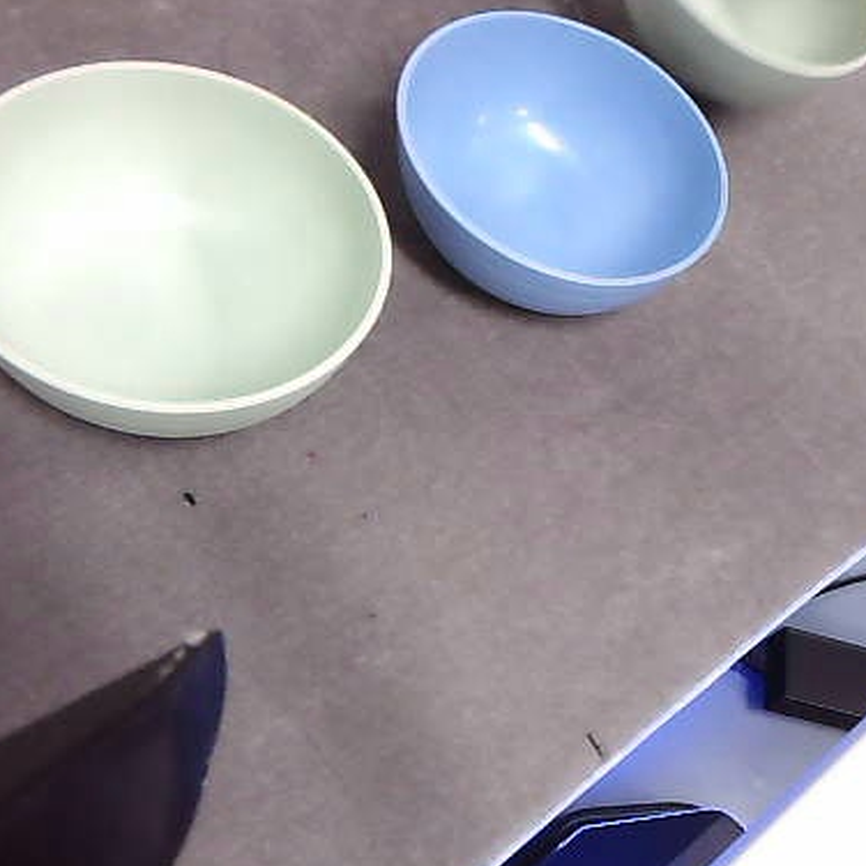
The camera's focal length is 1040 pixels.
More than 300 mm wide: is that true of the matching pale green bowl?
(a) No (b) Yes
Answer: a
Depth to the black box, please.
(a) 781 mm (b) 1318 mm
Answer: b
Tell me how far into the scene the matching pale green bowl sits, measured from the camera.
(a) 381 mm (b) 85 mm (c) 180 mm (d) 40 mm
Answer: a
